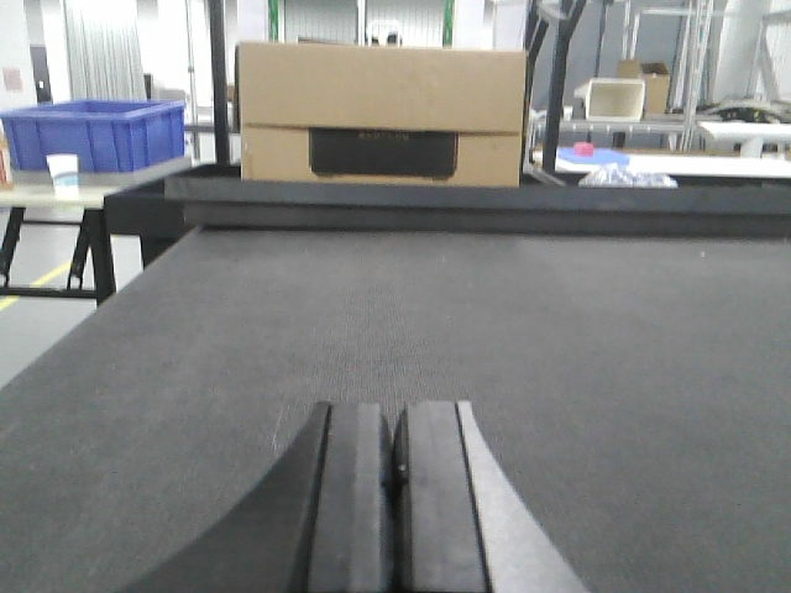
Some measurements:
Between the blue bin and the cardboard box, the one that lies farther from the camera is the blue bin.
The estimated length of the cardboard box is 45 cm.
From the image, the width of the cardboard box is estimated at 21 cm.
